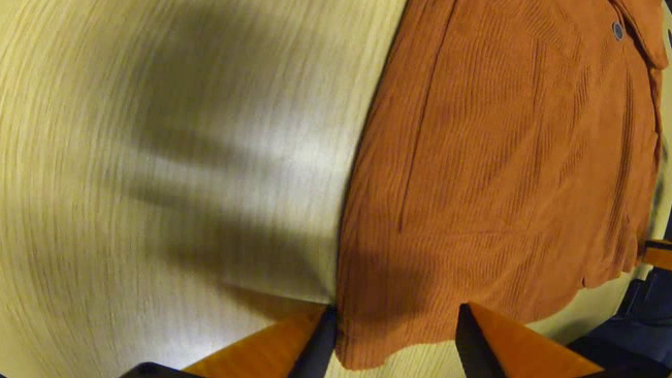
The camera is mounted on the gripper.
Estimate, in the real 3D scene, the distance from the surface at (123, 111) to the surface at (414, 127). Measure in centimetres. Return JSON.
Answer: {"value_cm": 12.4}
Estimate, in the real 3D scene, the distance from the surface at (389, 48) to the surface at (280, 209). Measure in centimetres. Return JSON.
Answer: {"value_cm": 9.2}
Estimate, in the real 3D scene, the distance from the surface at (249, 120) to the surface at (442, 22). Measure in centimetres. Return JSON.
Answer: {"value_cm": 10.5}
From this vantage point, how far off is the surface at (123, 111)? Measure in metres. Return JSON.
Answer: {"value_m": 0.102}
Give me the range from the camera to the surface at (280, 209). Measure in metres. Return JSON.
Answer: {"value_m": 0.134}
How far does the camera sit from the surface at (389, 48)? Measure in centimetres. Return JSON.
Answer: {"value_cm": 13.3}
